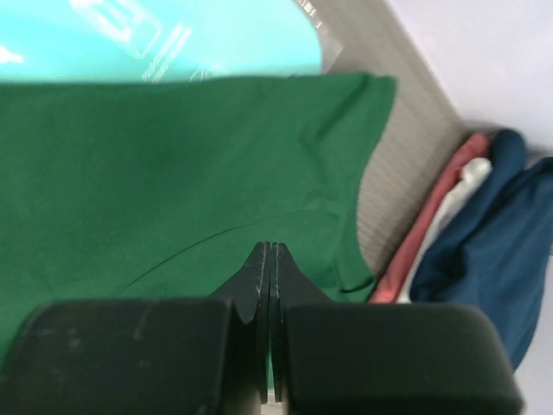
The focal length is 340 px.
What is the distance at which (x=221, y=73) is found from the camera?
0.207 meters

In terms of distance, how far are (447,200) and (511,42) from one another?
0.135 m

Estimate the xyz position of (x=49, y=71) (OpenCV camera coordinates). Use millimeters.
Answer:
(-111, -66, 163)

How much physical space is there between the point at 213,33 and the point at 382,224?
0.214 meters

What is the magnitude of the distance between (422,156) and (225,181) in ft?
0.671

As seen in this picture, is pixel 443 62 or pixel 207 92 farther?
pixel 443 62

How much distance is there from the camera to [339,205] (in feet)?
0.908

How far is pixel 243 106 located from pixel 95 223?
0.369 ft

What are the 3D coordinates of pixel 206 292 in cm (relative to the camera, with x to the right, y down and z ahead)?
(-4.9, 5.9, 23.3)

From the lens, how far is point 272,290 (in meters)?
0.090

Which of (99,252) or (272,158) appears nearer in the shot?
(99,252)

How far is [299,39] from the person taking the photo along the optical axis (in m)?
0.230

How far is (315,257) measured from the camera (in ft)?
0.905

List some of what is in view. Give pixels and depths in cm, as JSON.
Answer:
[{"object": "green cloth", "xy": [174, 173], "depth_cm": 20.7}]

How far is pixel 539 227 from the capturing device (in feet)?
1.074

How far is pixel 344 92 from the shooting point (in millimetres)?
256

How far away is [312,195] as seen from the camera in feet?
0.862

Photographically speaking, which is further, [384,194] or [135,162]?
[384,194]
